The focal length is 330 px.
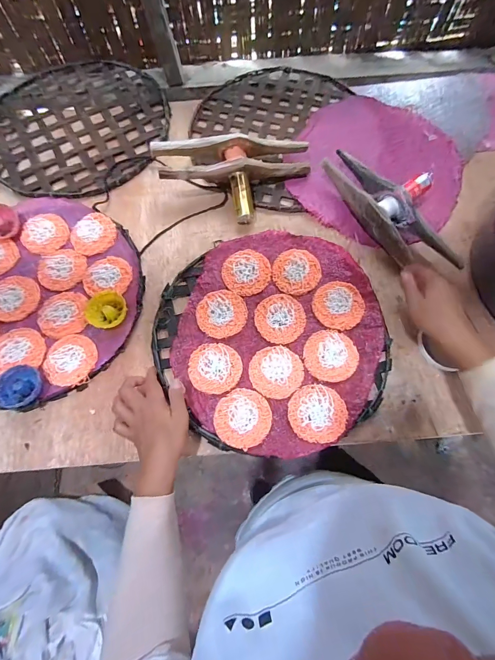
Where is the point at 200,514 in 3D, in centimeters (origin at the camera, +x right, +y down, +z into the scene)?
(-17.5, 67.9, 120.3)

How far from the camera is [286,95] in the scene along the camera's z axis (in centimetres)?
70.8

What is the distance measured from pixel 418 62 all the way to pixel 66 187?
0.859 metres

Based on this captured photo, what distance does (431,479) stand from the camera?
126.6 centimetres

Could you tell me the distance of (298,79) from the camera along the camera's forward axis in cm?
73.0

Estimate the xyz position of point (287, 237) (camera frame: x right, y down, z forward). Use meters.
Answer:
(0.069, -0.160, 0.563)

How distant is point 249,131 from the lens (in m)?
0.681

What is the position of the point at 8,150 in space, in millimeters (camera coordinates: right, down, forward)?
(-500, -376, 683)

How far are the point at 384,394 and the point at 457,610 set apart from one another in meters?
0.307

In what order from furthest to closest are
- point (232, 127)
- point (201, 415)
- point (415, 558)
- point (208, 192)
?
point (232, 127)
point (208, 192)
point (201, 415)
point (415, 558)

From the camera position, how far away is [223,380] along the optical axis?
47.9 centimetres

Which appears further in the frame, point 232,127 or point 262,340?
point 232,127

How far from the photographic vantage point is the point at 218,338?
507 mm

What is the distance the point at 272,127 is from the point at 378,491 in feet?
2.265

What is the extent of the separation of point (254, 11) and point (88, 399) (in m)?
0.895

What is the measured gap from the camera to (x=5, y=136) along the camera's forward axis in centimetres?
69.6

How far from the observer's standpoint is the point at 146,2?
626mm

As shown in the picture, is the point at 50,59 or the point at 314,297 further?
the point at 50,59

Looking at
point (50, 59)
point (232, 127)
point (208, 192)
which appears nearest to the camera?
point (208, 192)

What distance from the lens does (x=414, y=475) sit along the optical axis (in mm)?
1278

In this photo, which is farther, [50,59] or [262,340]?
[50,59]

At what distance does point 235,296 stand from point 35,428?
35.5 cm

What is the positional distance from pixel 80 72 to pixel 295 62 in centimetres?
51.9
